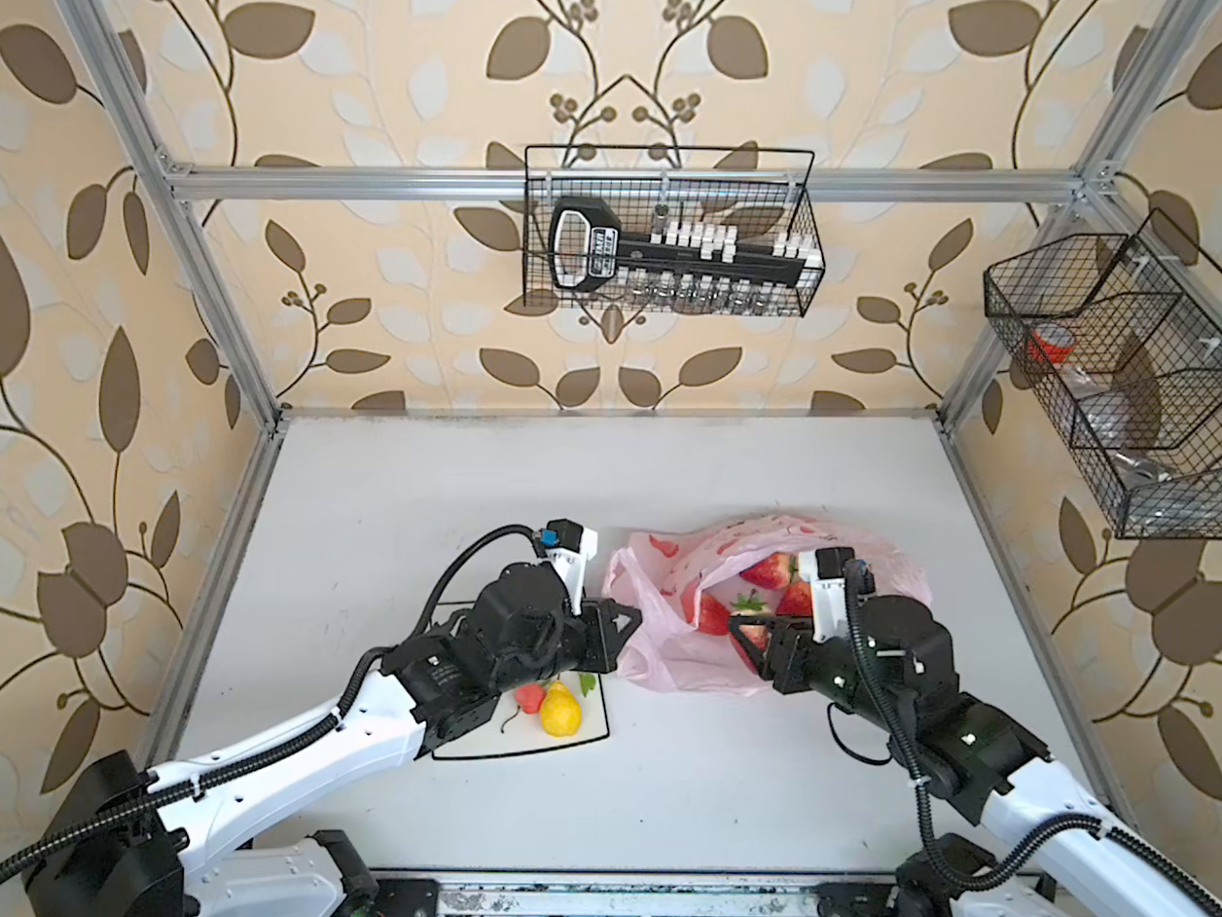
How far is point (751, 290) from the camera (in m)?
0.886
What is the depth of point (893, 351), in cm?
116.8
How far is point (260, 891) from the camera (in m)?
0.546
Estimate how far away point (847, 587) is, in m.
0.586
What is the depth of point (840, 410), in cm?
125.7
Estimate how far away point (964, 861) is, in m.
0.658
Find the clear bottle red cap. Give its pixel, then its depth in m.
(1128, 429), 0.813 m
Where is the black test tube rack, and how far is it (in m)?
(678, 263), 0.866 m
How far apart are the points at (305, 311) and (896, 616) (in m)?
0.936
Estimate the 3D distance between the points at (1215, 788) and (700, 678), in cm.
54.6
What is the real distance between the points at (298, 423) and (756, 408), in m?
0.797
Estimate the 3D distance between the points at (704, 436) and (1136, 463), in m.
0.605
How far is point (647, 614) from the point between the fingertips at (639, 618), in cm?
1.3
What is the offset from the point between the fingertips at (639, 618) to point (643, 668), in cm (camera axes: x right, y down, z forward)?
0.3, 5.1, -0.8
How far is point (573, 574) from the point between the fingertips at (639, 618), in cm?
11.0
